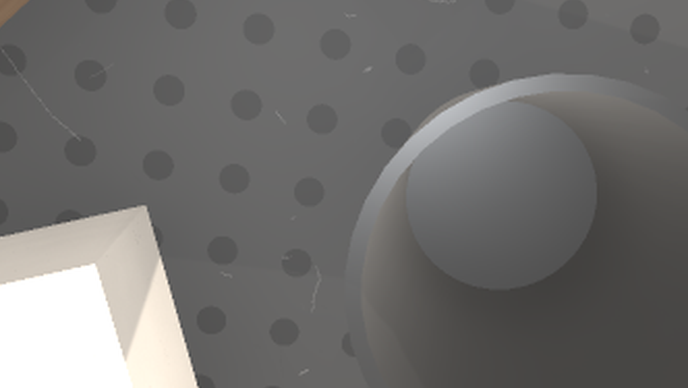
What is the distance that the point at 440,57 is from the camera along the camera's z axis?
0.905 ft

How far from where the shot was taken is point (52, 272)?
0.230 metres

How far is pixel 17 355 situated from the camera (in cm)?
23.3

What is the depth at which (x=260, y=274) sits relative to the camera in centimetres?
28.8

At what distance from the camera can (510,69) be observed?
0.276m

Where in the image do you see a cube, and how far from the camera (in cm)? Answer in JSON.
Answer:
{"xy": [19, 386], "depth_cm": 23.5}
